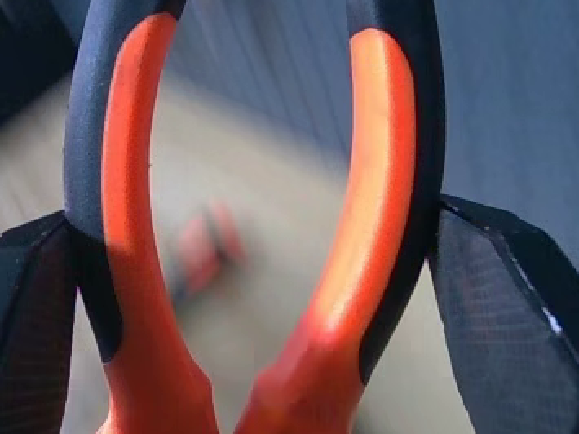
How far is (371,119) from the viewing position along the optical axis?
96 mm

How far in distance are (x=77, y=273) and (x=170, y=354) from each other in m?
0.02

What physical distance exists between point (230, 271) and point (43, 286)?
1.173ft

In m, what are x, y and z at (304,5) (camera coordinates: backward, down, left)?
(-0.431, -0.143, -0.010)

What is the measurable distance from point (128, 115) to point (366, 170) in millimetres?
35

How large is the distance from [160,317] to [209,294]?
0.34 metres

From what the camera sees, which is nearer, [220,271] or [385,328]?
[385,328]

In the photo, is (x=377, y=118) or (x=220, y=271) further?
(x=220, y=271)

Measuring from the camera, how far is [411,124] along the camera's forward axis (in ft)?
0.31

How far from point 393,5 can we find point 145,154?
0.141 feet

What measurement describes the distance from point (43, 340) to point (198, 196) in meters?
0.41

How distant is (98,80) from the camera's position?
8.8 centimetres

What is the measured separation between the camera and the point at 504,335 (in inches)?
3.17

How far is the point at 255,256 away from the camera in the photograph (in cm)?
43.8

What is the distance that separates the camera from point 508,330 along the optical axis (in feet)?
0.26

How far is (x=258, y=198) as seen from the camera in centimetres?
46.9

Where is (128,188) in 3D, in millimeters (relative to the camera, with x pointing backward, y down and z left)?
(-88, -4, 23)

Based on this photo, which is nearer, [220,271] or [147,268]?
[147,268]

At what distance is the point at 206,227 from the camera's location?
0.47 m

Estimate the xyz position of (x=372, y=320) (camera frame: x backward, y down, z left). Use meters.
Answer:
(-0.093, 0.014, -0.011)

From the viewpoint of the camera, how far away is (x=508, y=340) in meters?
0.08
